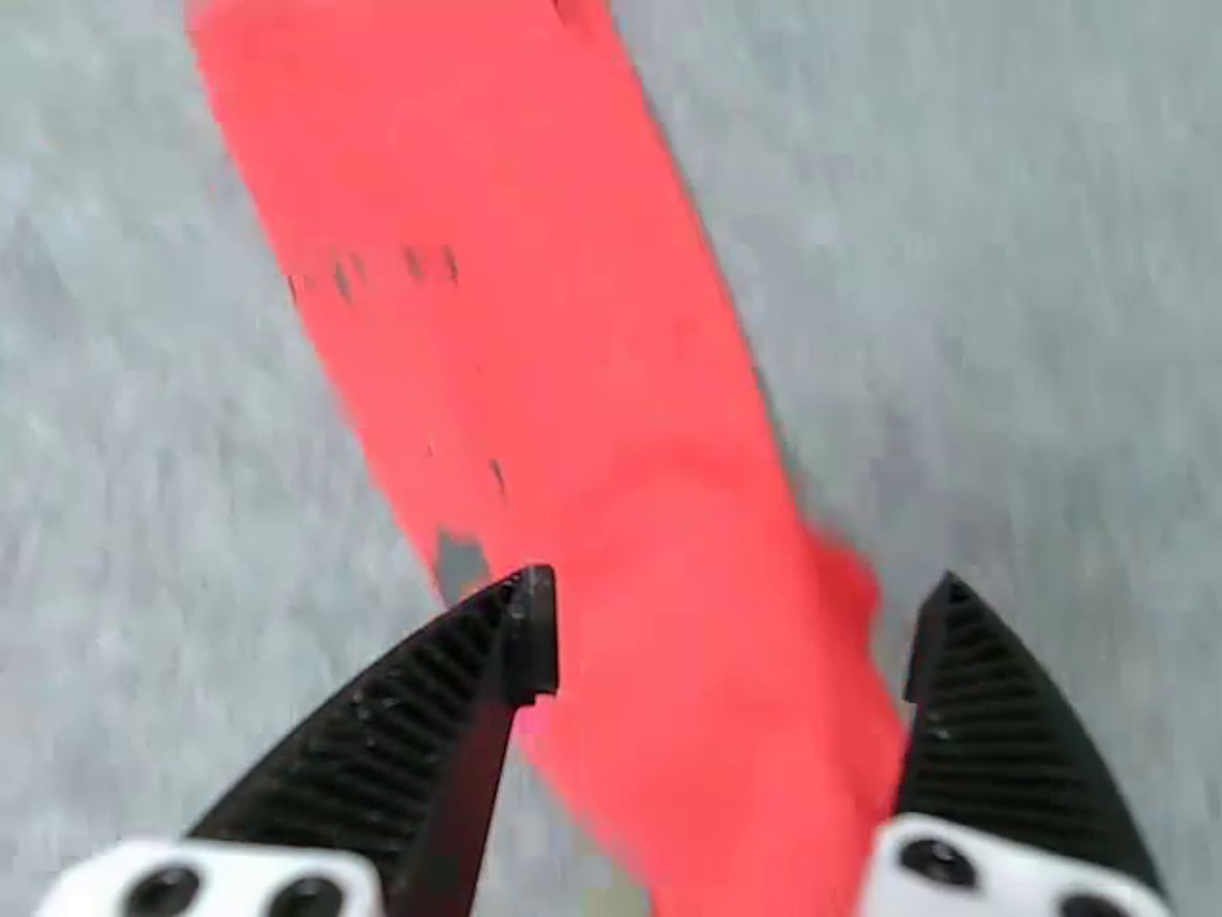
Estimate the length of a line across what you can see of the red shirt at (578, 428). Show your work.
Actual span ≈ 13.0 cm
Edges: (396, 514), (747, 350)
Span in the image = sqrt((747 - 396)^2 + (514 - 350)^2) = 387 px
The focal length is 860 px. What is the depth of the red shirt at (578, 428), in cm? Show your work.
Depth = focal length * actual span / span in the image = 860 * 13.0 / 387 = 28.9 cm
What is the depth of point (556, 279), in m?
0.294
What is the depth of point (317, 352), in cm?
29.0
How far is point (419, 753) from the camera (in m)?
0.092
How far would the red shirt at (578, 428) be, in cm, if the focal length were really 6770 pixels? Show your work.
Depth = focal length * actual span / span in the image = 6770 * 13.0 / 387 = 227.4 cm
